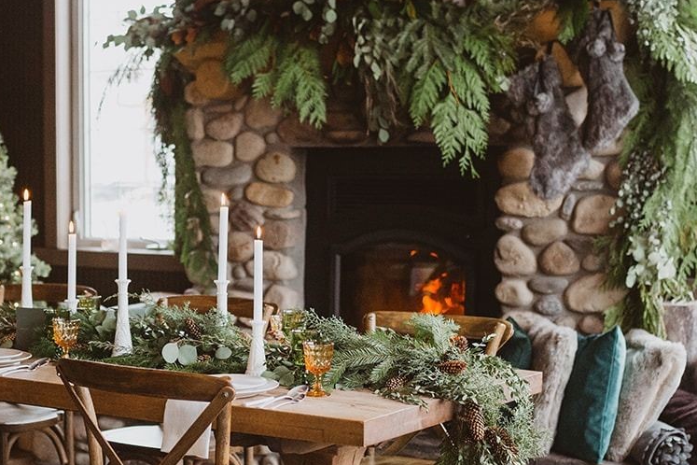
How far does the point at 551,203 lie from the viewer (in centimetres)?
517

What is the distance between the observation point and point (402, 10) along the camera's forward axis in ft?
17.0

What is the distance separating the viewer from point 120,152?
660 centimetres

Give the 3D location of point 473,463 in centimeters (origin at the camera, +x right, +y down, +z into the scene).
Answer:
(30, 55, 309)

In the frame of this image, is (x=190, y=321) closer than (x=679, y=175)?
Yes

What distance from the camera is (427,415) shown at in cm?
310

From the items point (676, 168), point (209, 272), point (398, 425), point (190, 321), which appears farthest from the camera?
point (209, 272)

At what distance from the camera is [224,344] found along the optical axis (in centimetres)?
347

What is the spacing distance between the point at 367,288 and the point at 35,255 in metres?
2.06

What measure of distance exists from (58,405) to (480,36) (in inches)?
100

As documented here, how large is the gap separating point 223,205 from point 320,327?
0.47 meters

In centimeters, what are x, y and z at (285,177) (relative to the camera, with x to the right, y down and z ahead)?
(-28, -24, 572)

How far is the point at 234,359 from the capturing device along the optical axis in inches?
136

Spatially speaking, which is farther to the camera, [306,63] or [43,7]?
[43,7]

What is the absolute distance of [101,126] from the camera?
21.9 ft

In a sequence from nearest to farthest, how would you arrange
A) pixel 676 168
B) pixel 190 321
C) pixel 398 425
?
pixel 398 425 → pixel 190 321 → pixel 676 168

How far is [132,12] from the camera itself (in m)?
5.90

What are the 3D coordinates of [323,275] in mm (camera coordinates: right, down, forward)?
(-115, 197, 5837)

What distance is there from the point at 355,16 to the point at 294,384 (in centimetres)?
230

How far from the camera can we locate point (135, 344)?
11.8 ft

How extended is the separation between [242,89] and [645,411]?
7.42ft

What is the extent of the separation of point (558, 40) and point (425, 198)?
90 cm
